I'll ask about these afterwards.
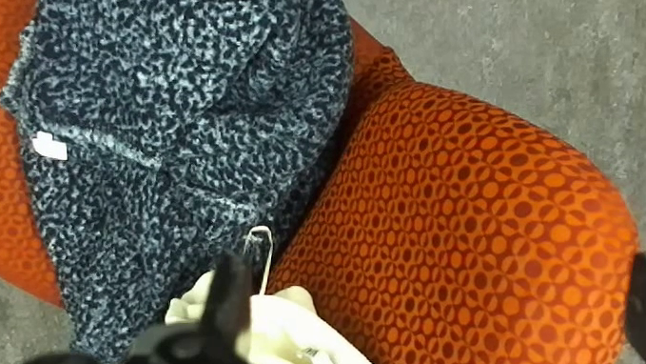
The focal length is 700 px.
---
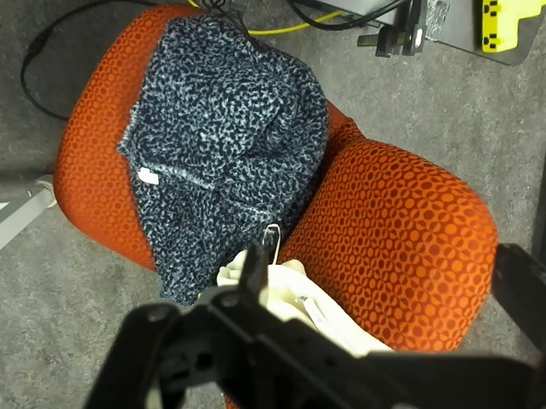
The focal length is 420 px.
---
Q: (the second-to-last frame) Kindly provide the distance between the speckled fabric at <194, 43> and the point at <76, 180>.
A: 23 centimeters
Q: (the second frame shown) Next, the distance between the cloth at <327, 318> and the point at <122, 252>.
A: 52 centimeters
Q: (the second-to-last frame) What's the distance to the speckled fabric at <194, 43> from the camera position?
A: 67 centimeters
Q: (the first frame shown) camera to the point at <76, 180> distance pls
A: 78 centimeters
